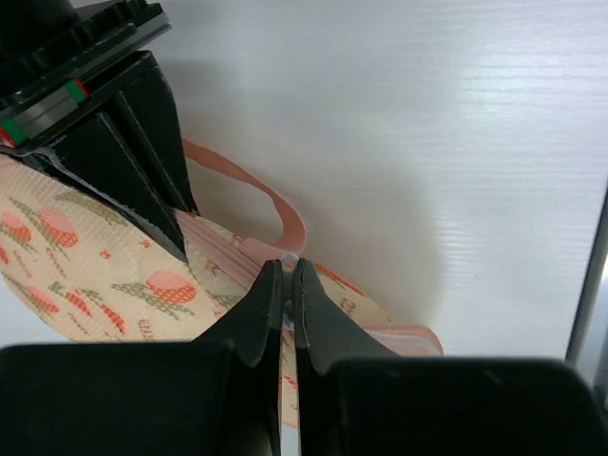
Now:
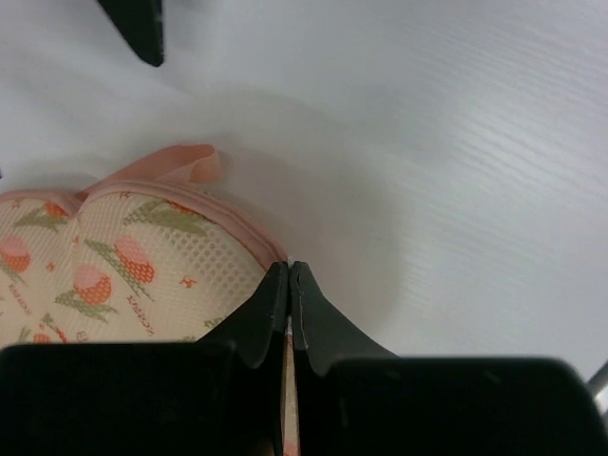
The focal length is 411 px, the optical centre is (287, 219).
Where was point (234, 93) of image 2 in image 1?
hidden
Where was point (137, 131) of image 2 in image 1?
hidden
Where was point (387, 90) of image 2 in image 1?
[286, 63]
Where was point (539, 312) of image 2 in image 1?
[511, 196]
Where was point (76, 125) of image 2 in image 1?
hidden
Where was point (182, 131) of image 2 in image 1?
hidden
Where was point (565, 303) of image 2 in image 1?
[530, 177]
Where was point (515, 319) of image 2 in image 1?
[493, 212]
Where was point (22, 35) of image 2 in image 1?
hidden
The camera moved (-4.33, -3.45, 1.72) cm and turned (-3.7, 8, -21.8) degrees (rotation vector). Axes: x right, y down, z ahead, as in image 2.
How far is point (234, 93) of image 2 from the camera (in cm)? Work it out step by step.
In image 1: hidden, so can't triangulate
Estimated depth ≈ 21.6 cm
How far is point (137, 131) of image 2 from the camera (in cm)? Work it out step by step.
In image 1: hidden, so can't triangulate
Estimated depth ≈ 24.0 cm
